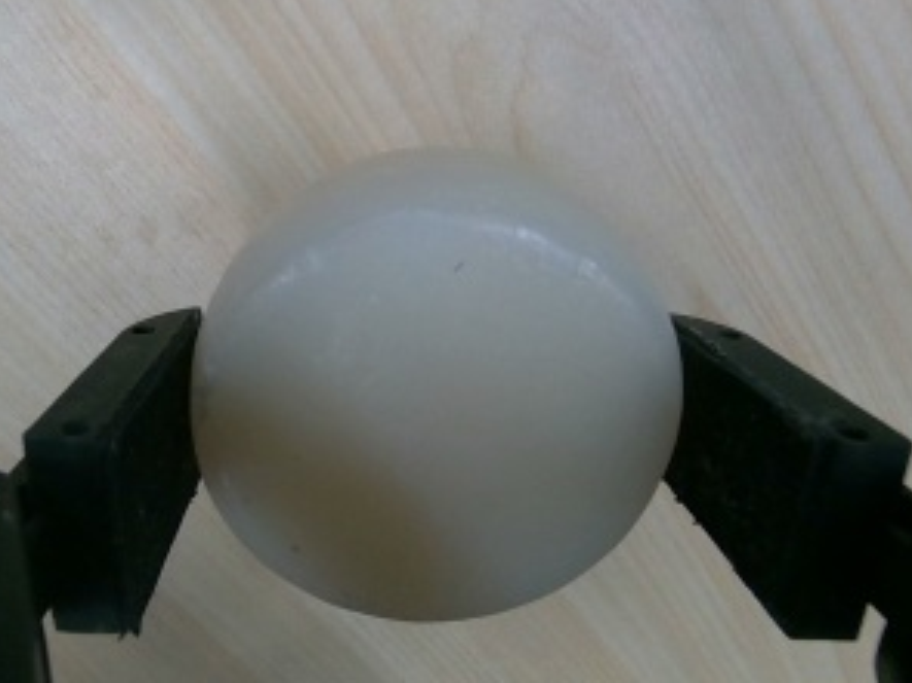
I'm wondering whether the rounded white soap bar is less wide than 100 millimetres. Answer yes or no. yes
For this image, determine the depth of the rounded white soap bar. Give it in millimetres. About 78 millimetres from the camera.
